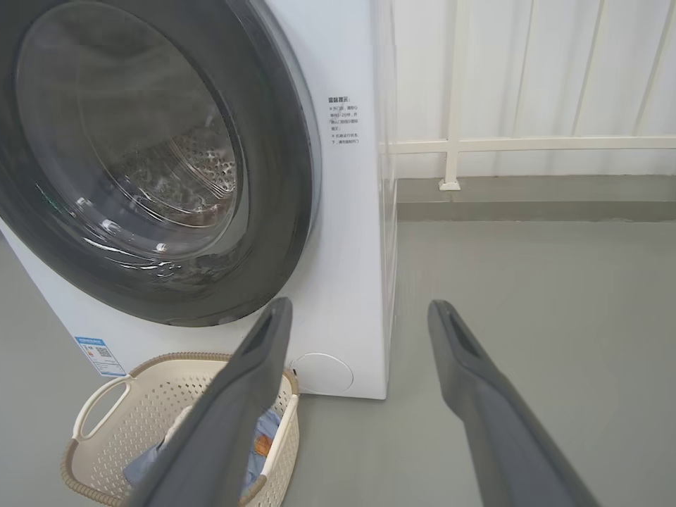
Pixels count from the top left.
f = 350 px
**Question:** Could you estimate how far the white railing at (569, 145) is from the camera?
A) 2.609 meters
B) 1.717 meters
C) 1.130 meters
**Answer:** C

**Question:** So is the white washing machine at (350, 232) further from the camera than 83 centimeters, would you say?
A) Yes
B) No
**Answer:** B

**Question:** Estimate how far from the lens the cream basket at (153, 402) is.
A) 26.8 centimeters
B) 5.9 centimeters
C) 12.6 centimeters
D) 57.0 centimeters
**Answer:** D

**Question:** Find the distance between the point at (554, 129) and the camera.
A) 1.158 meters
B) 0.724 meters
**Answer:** A

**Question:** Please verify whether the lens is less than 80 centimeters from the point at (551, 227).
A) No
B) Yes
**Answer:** A

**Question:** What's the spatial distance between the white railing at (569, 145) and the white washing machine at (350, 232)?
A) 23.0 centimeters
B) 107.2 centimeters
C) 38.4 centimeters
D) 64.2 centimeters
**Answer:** B

